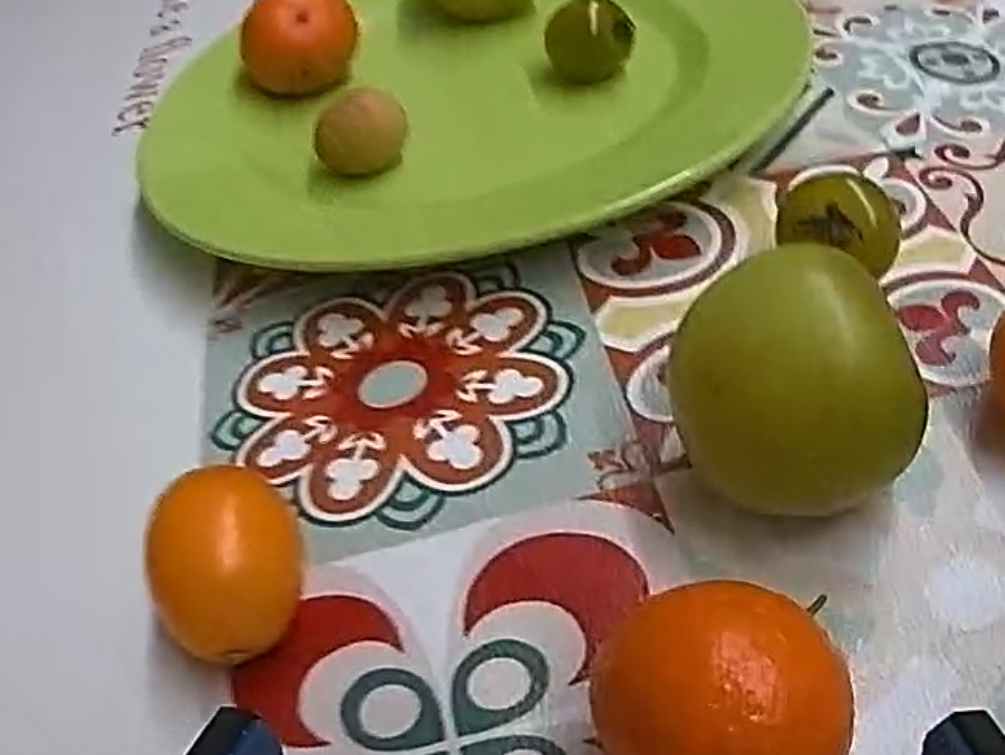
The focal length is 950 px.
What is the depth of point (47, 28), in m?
0.436
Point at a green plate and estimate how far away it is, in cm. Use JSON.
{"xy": [514, 153], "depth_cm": 26.5}
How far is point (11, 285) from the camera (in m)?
0.273
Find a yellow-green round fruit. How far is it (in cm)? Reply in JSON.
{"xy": [840, 209], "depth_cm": 20.6}
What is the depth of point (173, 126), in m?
0.280
